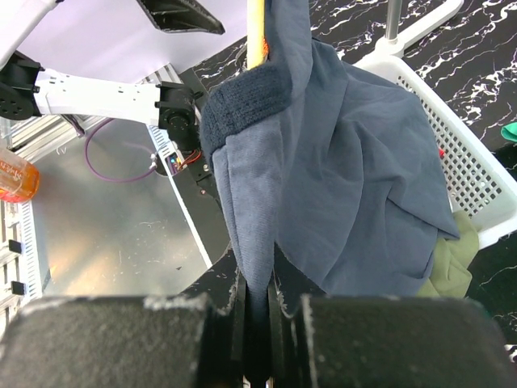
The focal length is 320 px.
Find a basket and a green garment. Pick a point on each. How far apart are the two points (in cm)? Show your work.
Basket: at (481, 189), depth ≈ 43.3 cm
Green garment: at (449, 279), depth ≈ 34.3 cm
Difference across the image ≈ 14.1 cm
Depth difference = 43.3 − 34.3 = 9.0 cm
Distance = √(difference across the image² + depth difference²) = √(14.1² + 9.0²) = 16.7 cm
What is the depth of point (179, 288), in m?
0.56
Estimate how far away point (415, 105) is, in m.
0.46
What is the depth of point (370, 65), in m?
0.54
